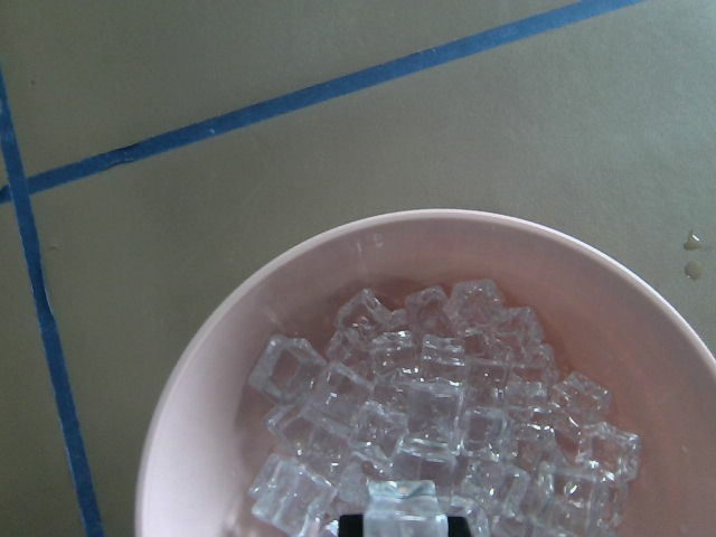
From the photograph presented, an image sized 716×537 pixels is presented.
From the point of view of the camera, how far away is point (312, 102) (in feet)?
0.931

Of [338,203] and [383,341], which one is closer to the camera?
[383,341]

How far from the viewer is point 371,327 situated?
232 millimetres

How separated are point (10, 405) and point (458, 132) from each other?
11.16 inches

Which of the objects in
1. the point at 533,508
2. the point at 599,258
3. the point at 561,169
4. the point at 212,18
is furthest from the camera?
the point at 212,18

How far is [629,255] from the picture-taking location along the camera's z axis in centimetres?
26.5

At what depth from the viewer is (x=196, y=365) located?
18.1cm

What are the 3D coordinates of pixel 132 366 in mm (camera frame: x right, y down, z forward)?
(-122, 53, 277)

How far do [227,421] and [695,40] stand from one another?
30.3cm

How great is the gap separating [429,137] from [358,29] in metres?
0.072

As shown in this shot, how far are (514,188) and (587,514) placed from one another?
0.510 feet

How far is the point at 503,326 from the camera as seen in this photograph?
22.7cm

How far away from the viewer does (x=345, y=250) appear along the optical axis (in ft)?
0.607

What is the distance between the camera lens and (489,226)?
0.569 feet

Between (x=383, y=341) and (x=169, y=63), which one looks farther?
(x=169, y=63)

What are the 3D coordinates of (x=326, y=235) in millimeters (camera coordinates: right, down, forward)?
(-11, -11, 175)

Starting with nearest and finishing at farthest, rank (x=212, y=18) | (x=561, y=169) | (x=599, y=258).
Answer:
(x=599, y=258) < (x=561, y=169) < (x=212, y=18)

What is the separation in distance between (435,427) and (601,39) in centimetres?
22.1

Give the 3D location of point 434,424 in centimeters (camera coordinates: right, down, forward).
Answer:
(3.2, 6.6, 21.8)

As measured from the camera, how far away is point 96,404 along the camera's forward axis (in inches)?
10.89

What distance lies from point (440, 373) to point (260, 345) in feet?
0.258

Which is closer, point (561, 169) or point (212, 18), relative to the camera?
point (561, 169)

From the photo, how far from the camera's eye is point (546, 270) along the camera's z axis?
188 millimetres
